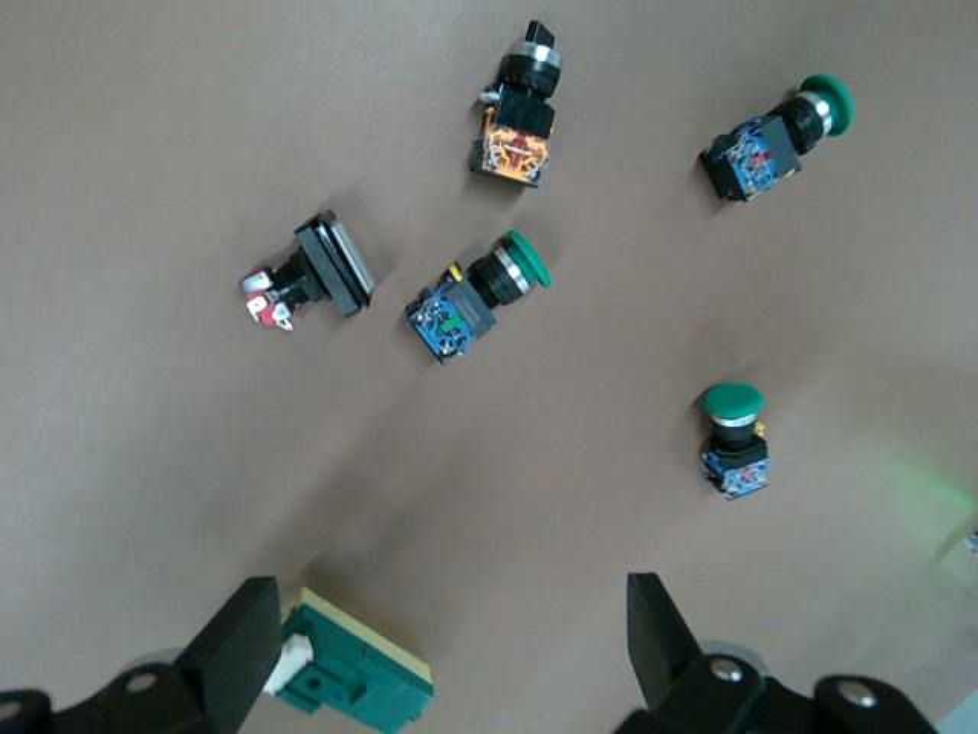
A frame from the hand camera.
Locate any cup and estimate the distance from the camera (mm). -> No cup in view, so I can't say.
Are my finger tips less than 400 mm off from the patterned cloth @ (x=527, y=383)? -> I can't spot any patterned cloth.
